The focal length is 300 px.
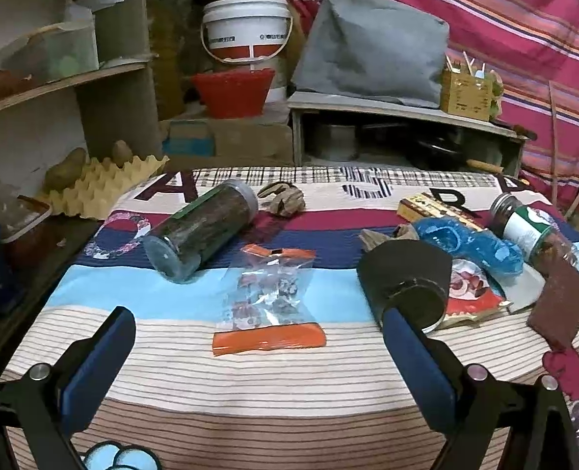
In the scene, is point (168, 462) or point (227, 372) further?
point (227, 372)

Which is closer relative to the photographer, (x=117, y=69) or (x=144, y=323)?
(x=144, y=323)

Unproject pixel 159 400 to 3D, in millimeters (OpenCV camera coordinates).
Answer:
(-87, 116, 174)

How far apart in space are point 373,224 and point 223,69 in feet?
2.54

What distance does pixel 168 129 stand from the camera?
2.366ft

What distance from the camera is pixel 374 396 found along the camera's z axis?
18.3 cm

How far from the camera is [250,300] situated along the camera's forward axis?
25.7cm

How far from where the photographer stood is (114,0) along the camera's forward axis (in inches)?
19.20

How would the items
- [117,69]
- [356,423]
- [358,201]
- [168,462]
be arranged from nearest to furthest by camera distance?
[168,462] < [356,423] < [358,201] < [117,69]

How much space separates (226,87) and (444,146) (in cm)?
65.4

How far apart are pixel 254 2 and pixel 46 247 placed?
869mm

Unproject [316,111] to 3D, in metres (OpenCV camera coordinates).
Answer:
(0.078, -0.328, 0.764)

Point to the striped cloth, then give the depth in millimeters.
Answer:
[257, 403], 180 millimeters

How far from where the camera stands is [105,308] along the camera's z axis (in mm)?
235

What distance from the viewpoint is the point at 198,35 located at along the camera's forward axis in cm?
84.7

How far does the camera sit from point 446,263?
234mm

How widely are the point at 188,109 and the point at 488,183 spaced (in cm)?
84.5

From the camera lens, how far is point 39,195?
549 mm
